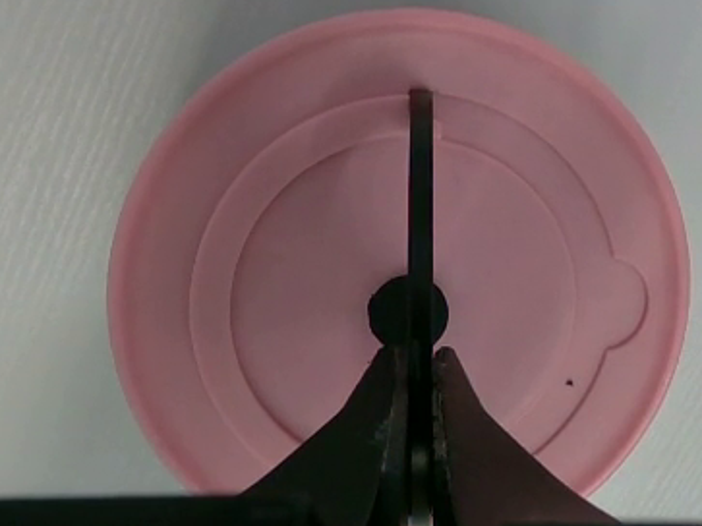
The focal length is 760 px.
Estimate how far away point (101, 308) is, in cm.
22.3
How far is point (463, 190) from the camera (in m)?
0.171
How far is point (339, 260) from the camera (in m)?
0.172
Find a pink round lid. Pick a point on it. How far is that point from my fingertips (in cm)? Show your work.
Where the fingertips would meet: pixel (417, 367), depth ~ 14.9 cm
Pink round lid: pixel (262, 225), depth ~ 16.7 cm
Forward = object depth - fingertip depth = 16.7 - 14.9 = 1.8 cm
Right of the fingertips ~ -3.4 cm
Down from the fingertips ~ -2.9 cm
Straight-line distance = sqrt(forward**2 + right**2 + down**2) = sqrt(1.8**2 + (-3.4)**2 + (-2.9)**2) = 4.8 cm
